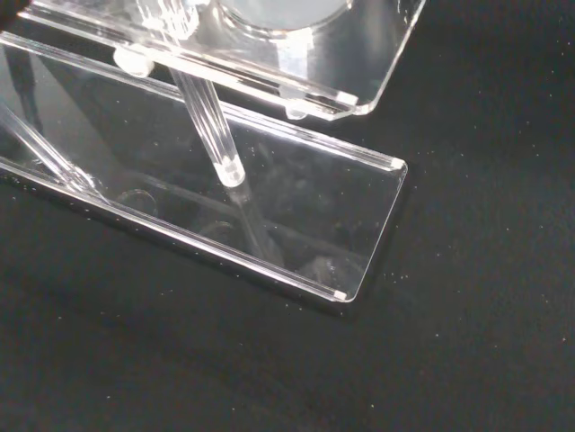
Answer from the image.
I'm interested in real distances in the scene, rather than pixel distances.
what is distance between pixel (486, 223) and pixel (383, 394)
A rough figure will do. Write numbers in words.
Eleven centimetres.
what is distance between pixel (340, 329) and pixel (535, 376)
A rough figure will do. Write numbers in words.
Ten centimetres.
what is distance between pixel (27, 204) and pixel (151, 247)
A rough figure will do. Write numbers in words.
Nine centimetres.
What's the camera's distance to pixel (486, 223)? A rough figure will do. Write numbers in words.
Thirty-two centimetres.
Estimate the camera's range to pixel (151, 247). A rough figure will do. Write numbers in words.
Thirty-three centimetres.
Where along the depth axis is pixel (383, 394), counting from the camera? A rough figure will do. Write numbers in words.
Twenty-nine centimetres.
Distance from camera: which is greater, pixel (223, 350) or pixel (27, 204)?
Pixel (27, 204).
What depth would a depth sensor at the camera report for pixel (340, 329)? A rough figure will do. Write numbers in words.
Thirty centimetres.
